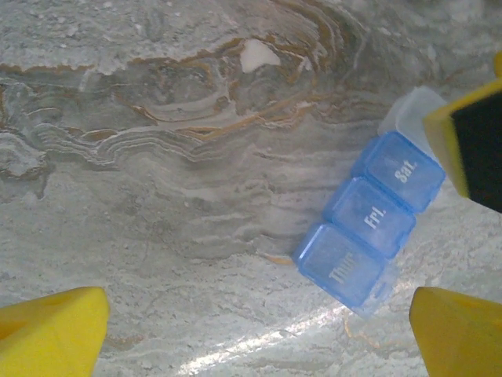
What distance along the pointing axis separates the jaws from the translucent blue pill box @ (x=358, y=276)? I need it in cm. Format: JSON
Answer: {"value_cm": 4.8}
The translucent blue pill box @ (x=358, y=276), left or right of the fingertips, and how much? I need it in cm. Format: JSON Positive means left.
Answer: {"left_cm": -4.8}
